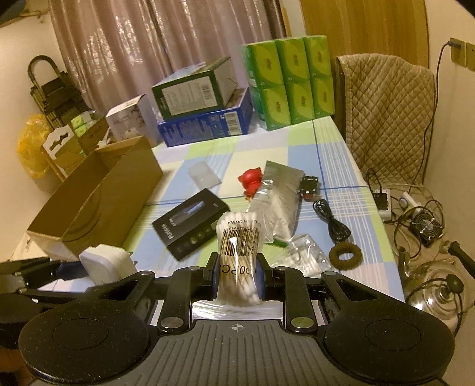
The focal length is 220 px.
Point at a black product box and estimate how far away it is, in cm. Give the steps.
Pixel: (188, 225)
Opposite edges: (163, 243), (223, 202)
Apparent size = √((223 − 163)² + (243 − 202)²) = 73 px
True size ≈ 12.5 cm
Depth = focal length × true size ÷ apparent size = 220 × 12.5 ÷ 73 = 37.7 cm
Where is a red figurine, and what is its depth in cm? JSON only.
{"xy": [251, 178], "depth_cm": 43.2}
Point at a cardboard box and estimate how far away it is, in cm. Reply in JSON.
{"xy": [94, 208], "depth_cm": 35.9}
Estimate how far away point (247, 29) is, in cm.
114.4
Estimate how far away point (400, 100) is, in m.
0.566
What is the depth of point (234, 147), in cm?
60.8
